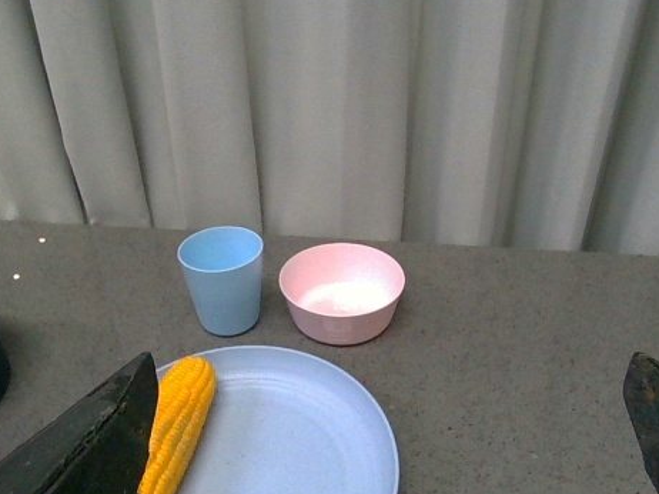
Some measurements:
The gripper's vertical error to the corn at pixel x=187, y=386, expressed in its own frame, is 24cm down.
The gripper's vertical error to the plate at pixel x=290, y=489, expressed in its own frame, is 28cm down.
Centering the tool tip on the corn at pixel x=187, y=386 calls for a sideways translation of 12cm to the left.
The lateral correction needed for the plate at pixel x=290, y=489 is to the left.
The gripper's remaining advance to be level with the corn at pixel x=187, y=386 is 23cm.
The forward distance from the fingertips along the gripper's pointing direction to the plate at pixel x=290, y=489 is 18cm.
